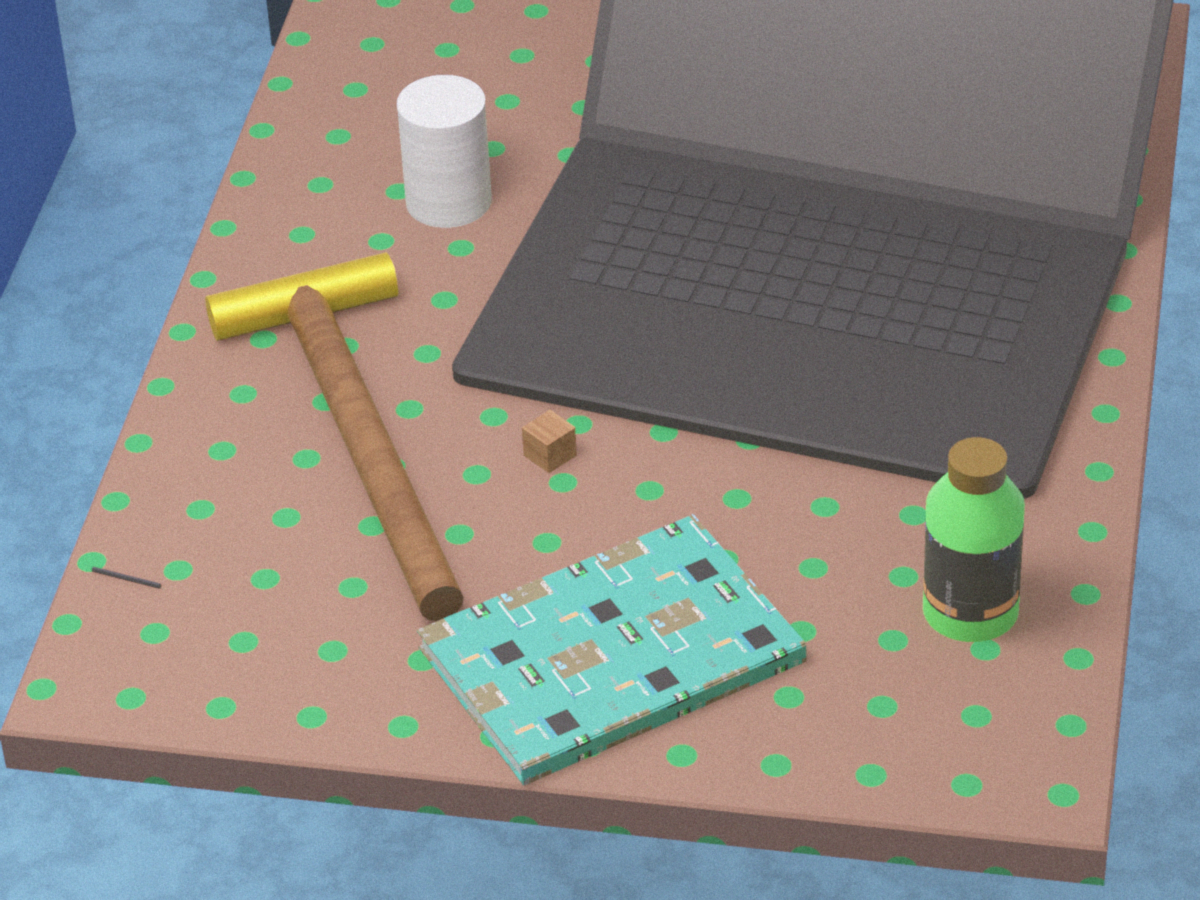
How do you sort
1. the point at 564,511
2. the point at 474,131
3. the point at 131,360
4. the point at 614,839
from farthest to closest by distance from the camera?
the point at 131,360 → the point at 614,839 → the point at 474,131 → the point at 564,511

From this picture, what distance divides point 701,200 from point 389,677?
0.420 metres

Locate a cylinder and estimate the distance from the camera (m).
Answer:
[444,151], 2.211 m

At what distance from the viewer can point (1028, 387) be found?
2.105 metres

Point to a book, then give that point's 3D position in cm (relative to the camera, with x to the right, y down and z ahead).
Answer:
(610, 648), at (0.6, 10.5, 196.1)

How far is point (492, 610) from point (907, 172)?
0.430 meters

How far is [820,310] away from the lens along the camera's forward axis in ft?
7.090

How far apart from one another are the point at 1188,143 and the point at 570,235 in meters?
1.305

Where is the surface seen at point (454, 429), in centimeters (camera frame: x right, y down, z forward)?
(-8.3, -1.2, 211.4)

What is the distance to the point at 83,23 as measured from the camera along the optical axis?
3.592 metres

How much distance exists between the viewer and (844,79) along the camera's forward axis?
7.348 ft

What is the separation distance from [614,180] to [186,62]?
1357 mm

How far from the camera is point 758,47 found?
2.253 meters

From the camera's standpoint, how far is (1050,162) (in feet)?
7.248

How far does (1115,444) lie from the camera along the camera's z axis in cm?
208.5

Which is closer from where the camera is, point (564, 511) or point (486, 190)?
point (564, 511)

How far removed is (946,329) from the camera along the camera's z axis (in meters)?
2.144

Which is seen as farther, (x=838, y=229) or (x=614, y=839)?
(x=614, y=839)

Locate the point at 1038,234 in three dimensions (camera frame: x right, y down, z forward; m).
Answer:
(0.260, -0.128, 2.206)
